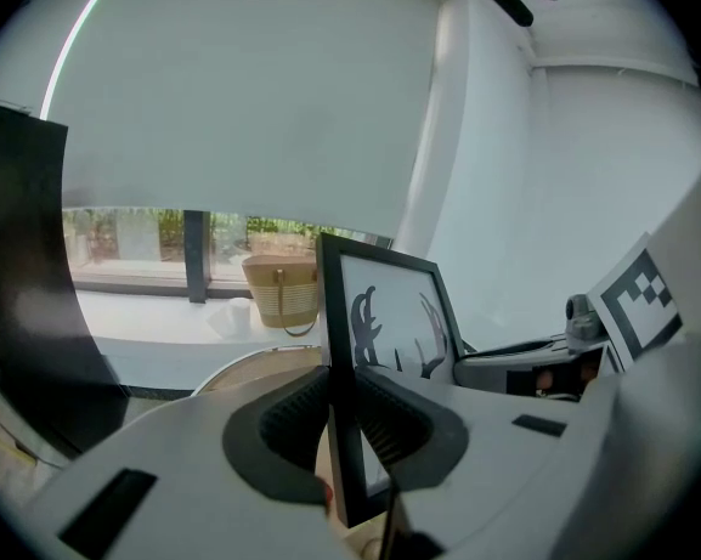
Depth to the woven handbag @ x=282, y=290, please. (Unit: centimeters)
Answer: 60.1 cm from the camera.
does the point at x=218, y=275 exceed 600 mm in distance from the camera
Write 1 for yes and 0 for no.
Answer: 1
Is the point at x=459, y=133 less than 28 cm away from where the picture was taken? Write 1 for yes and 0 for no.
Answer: 0
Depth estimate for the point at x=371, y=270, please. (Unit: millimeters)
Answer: Approximately 150 mm.
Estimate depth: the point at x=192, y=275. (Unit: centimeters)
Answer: Depth: 57.8 cm.
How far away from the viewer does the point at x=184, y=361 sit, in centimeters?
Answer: Its depth is about 45.9 cm.
